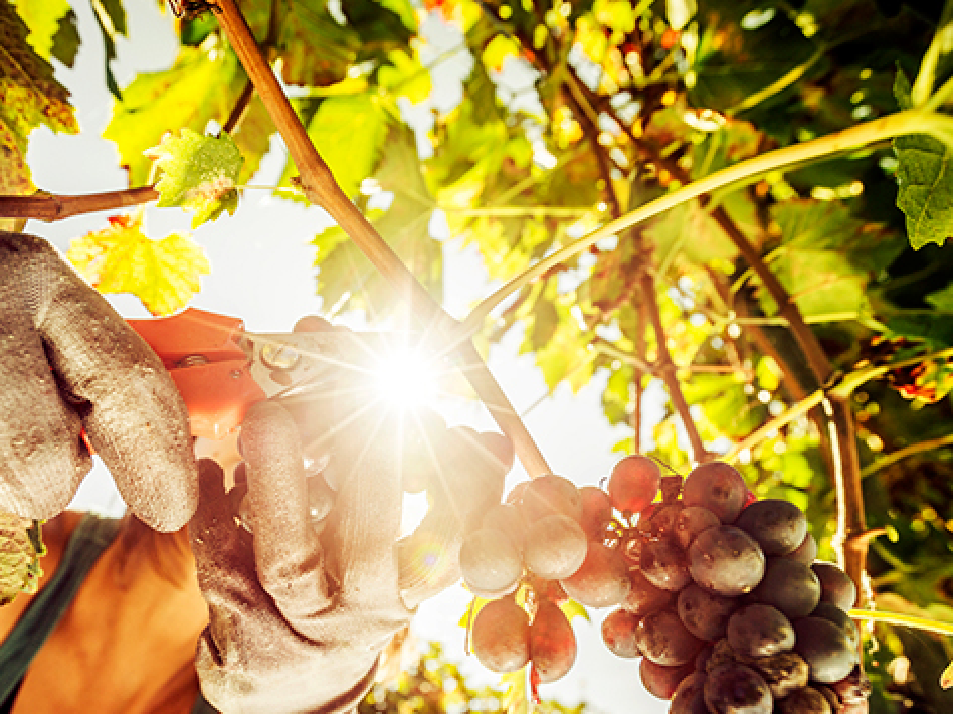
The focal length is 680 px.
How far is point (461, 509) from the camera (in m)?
0.230
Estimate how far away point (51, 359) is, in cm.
20.7
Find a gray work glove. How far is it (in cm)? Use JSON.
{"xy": [320, 584], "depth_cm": 23.9}
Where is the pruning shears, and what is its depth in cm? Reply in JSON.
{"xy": [248, 363], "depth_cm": 24.8}
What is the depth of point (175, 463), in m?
0.215
